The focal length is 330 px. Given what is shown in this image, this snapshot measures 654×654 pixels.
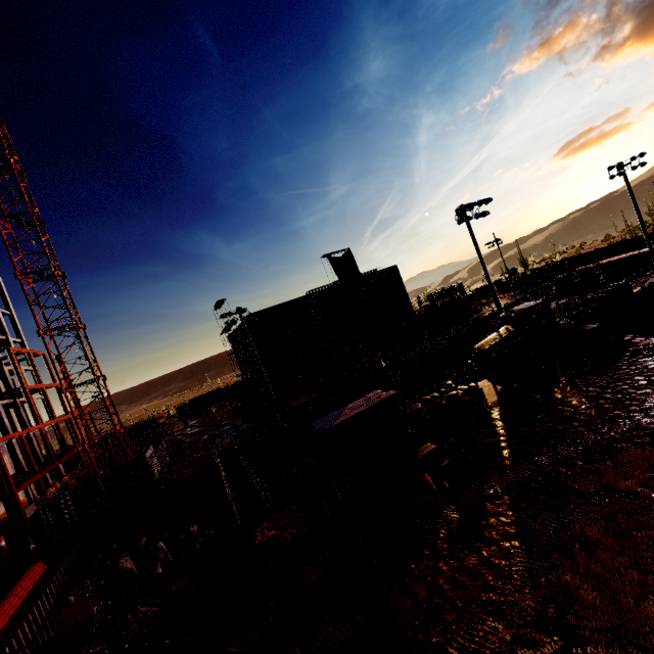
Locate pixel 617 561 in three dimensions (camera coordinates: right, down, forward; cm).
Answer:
(639, 515, 718)

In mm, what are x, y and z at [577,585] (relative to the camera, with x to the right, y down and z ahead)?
(5403, 5557, 7043)

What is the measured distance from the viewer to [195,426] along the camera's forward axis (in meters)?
46.9

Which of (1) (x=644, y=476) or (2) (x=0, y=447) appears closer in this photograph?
(1) (x=644, y=476)

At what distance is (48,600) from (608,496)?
25.3 meters

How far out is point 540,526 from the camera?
890 cm

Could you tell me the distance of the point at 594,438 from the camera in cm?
1170

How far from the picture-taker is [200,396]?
63594mm

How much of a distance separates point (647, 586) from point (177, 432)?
167 ft

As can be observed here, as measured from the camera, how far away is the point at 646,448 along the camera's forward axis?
1034 centimetres

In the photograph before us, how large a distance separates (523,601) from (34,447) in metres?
48.4

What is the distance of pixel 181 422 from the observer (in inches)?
2229

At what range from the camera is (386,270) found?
50.0 metres

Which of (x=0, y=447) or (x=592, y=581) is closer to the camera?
(x=592, y=581)

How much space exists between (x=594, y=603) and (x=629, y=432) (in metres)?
7.22

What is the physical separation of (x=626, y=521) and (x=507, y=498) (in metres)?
2.94

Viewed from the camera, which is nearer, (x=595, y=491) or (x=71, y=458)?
(x=595, y=491)

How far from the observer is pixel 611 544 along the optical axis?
24.8 ft

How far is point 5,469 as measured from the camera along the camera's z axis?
78.9 ft

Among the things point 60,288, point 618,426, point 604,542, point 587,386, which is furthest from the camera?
point 60,288

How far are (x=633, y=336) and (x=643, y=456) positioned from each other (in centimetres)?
1295

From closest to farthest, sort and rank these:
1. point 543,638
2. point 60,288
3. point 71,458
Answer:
point 543,638 → point 60,288 → point 71,458

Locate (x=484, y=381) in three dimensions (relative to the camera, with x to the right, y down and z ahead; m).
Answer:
(10.24, 3.55, 21.22)
